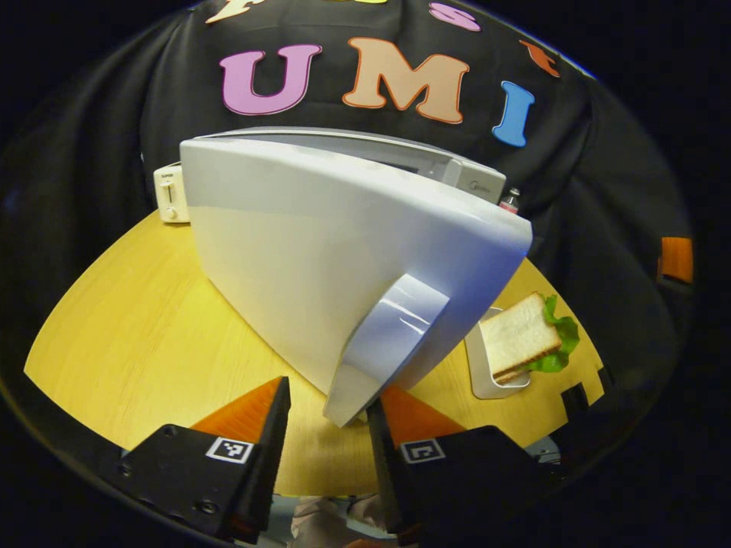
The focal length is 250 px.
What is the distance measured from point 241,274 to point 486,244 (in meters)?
0.21

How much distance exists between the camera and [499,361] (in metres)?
0.27

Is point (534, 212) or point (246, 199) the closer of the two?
point (246, 199)

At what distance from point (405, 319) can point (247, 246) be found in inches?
5.70

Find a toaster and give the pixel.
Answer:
(171, 194)

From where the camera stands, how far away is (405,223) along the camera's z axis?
0.278ft

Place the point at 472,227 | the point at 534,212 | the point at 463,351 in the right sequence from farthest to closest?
1. the point at 534,212
2. the point at 463,351
3. the point at 472,227

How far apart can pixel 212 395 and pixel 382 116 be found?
2.568ft

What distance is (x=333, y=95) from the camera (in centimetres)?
49.8

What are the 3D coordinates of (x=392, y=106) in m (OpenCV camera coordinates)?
(0.098, -0.533, 0.527)

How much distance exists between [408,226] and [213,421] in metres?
0.12

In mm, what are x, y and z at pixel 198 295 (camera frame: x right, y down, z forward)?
(-261, 39, 315)

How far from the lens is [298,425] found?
0.656 ft

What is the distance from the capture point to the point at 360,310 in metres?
0.12

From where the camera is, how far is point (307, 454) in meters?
0.17

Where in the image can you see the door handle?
(387, 339)

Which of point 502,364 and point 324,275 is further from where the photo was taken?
point 502,364

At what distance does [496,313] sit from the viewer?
338 mm

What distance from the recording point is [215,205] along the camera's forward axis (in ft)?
0.60
